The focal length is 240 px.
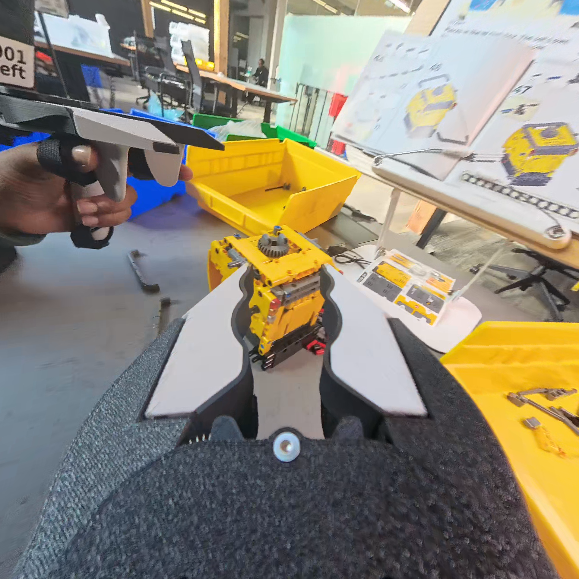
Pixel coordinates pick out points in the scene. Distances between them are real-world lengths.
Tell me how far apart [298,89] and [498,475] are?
6.378 meters

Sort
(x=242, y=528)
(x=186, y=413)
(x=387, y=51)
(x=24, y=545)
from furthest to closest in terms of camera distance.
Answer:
(x=387, y=51)
(x=24, y=545)
(x=186, y=413)
(x=242, y=528)

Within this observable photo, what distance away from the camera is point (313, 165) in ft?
1.881

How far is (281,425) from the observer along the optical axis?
0.674 ft

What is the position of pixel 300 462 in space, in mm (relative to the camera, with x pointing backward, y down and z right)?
(-50, 36, 2)

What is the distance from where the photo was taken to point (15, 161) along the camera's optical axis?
0.629 ft

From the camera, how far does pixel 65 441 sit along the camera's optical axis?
16.9cm

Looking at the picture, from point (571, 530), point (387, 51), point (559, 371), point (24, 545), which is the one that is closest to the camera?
point (24, 545)

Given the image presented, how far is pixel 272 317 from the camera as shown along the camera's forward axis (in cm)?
19.0

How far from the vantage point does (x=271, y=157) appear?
0.570m

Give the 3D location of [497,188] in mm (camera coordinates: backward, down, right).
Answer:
(-248, -103, 212)

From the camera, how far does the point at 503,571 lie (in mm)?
37

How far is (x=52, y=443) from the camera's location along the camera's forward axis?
0.167 meters

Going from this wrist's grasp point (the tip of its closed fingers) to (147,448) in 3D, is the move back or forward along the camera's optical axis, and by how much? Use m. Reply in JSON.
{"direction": "back", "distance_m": 0.098}

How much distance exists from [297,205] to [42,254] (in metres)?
0.335

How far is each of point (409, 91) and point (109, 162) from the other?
1.060 ft

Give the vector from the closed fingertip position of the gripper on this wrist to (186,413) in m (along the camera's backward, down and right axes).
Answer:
(0.091, 0.046, -0.026)

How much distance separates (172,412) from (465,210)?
1.060 ft

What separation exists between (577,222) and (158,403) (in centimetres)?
33.8

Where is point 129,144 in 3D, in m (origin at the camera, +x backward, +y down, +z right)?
(-0.164, -0.098, -0.108)

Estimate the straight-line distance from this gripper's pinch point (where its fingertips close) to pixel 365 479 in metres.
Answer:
0.118

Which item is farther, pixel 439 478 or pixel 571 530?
pixel 571 530

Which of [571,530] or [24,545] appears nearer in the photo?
[24,545]

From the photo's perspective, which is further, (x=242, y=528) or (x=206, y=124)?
(x=206, y=124)

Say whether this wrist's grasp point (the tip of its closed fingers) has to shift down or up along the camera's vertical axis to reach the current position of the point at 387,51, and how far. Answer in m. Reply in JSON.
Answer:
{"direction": "up", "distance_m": 0.280}

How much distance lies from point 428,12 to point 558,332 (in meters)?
0.379

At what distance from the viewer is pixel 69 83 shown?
1.946 metres
